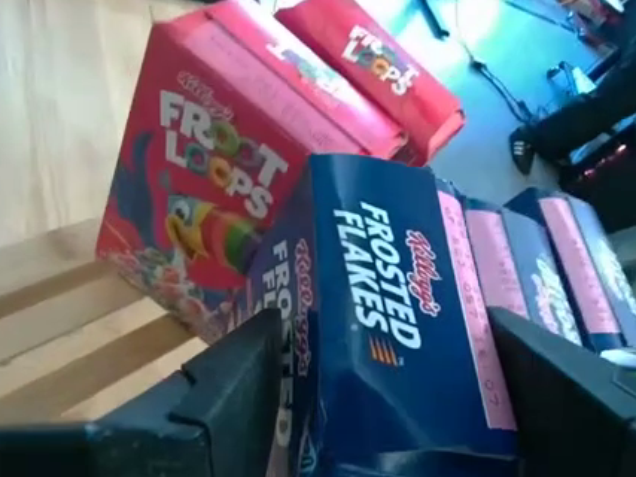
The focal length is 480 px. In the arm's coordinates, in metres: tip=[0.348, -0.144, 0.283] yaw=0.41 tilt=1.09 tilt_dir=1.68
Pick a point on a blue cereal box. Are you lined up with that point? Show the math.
Blue cereal box: pixel (396, 430)
Spot straight below the gripper: (391, 326)
Offset right in the image ≈ -0.011 m
Offset up in the image ≈ -0.029 m
Image right, in the arm's axes = (cos(yaw), sin(yaw)) = (cos(0.41), sin(0.41)) = (0.917, 0.399)
Image up, in the arm's axes = (-sin(yaw), cos(yaw)) = (-0.399, 0.917)
Move = offset right × image right + offset up × image up = -0.011 × (0.917, 0.399) + (-0.029) × (-0.399, 0.917) = (0.001, -0.031) m
Goal = tip + move = (0.348, -0.144) + (0.001, -0.031) = (0.349, -0.175) m
Length of the move = √(0.001² + (-0.031)²) = 0.031 m
Lined up (within 0.02 m)? 0.031 ≥ 0.02, so no
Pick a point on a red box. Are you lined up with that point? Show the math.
Red box: pixel (326, 20)
Spot straight below the gripper: (391, 326)
Offset right in the image ≈ -0.023 m
Offset up in the image ≈ 0.106 m
Image right, in the arm's axes = (cos(yaw), sin(yaw)) = (cos(0.41), sin(0.41)) = (0.917, 0.399)
Image up, in the arm's axes = (-sin(yaw), cos(yaw)) = (-0.399, 0.917)
Move = offset right × image right + offset up × image up = -0.023 × (0.917, 0.399) + 0.106 × (-0.399, 0.917) = (-0.063, 0.088) m
Goal = tip + move = (0.348, -0.144) + (-0.063, 0.088) = (0.285, -0.056) m
Length of the move = √((-0.063)² + 0.088²) = 0.108 m
Lined up (within 0.02 m)? 0.108 ≥ 0.02, so no
